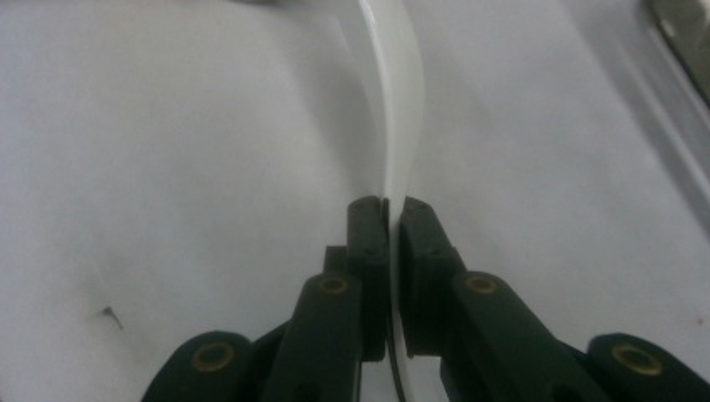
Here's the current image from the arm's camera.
Q1. what is distance of the white plastic spoon located at x=396, y=109 to the camera
(Unit: m) Just the number.
A1. 0.098

Q2. What is the distance between the camera and the point at x=419, y=235? (Unit: m) Just the number.
A2. 0.082

Q3. Can you tell how far the point at x=113, y=46 is from the camera? (Unit: m) Just the number.
A3. 0.129

Q4. Give me the range from the camera to the point at x=593, y=154. (Unit: m) Just the number.
A4. 0.126

Q5. How far does the white plastic spoon located at x=396, y=109 sit from the point at x=49, y=56? (Unit: m) Just the number.
A5. 0.127

Q6. need distance the point at x=221, y=72 to the point at x=419, y=235
(Unit: m) Just the number.
A6. 0.094

